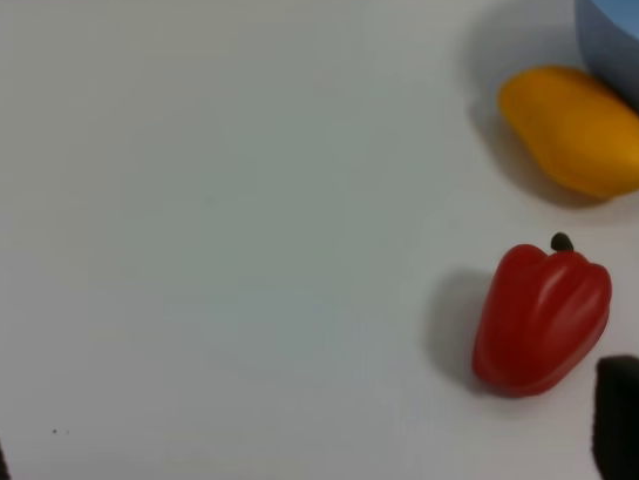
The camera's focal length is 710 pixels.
What's the distance from my viewpoint to the spot at 355,15? Answer in inches.
21.2 inches

Q: distance between the spot at 339,413 and the spot at 215,244? Answer in inches.
4.7 inches

distance from camera to the spot at 367,178? Answer in inches.
16.9 inches

